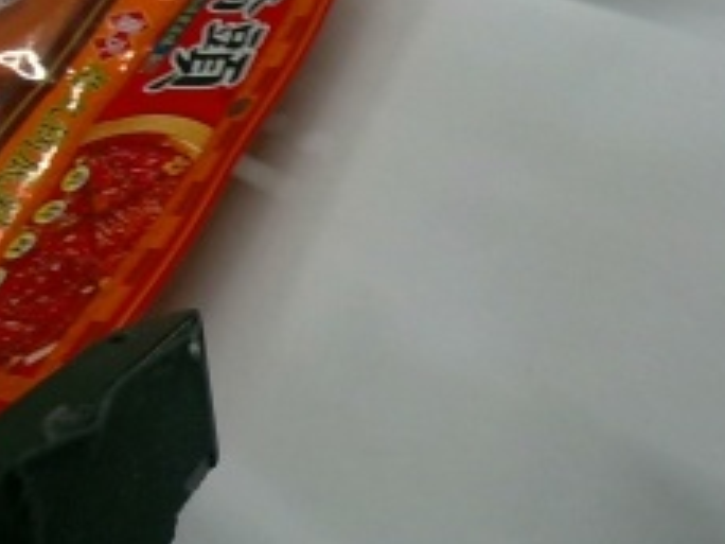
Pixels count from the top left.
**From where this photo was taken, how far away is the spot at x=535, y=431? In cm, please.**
13.8 cm.

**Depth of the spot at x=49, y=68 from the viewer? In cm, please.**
22.4 cm from the camera.

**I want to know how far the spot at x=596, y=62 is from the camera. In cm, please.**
19.1 cm.

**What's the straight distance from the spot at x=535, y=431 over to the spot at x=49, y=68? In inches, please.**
The distance is about 7.0 in.

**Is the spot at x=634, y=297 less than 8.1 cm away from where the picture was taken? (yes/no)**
No.

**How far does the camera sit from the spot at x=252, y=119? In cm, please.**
The camera is 17.8 cm from the spot at x=252, y=119.

